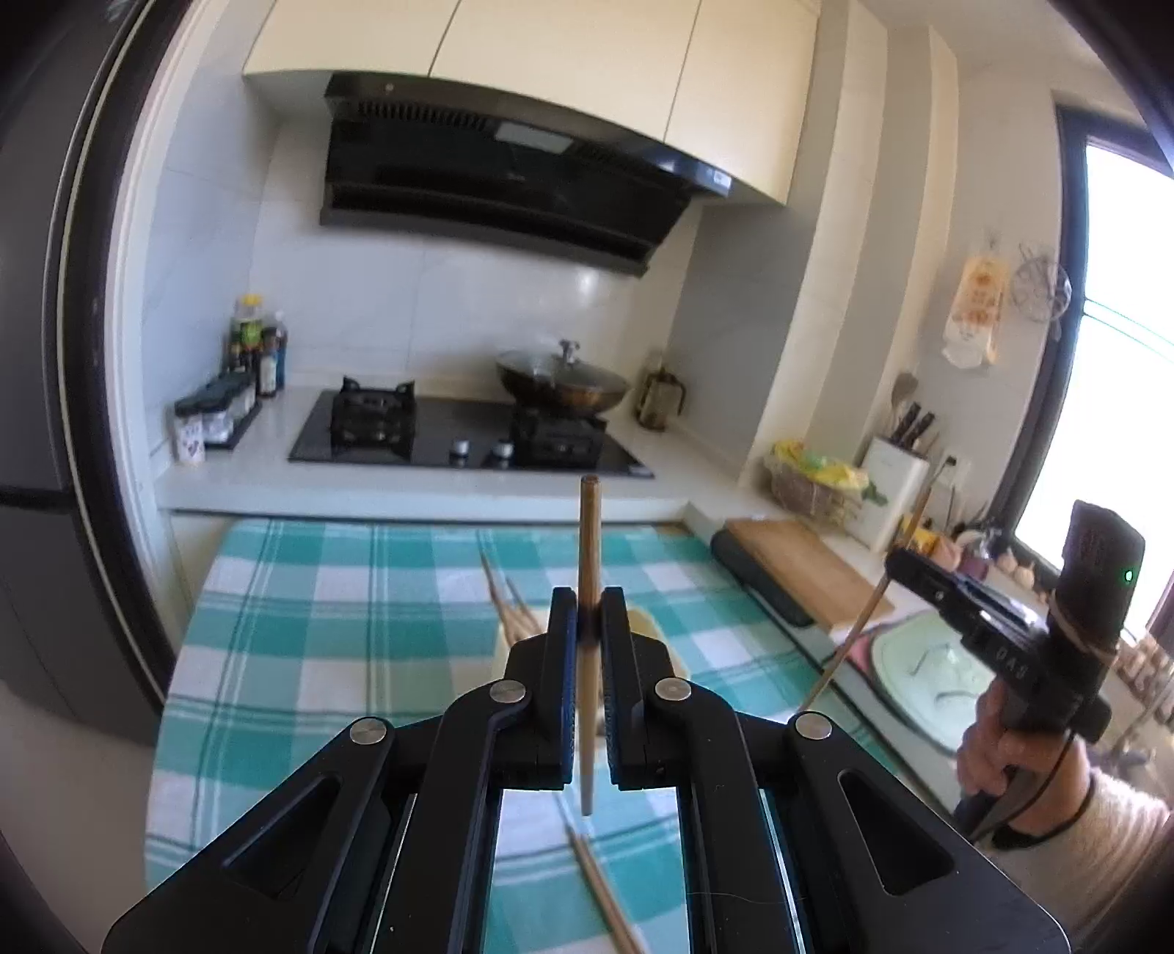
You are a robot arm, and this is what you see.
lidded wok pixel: (562, 382)
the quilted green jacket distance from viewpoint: not found
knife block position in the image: (892, 478)
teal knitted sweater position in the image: teal knitted sweater not found
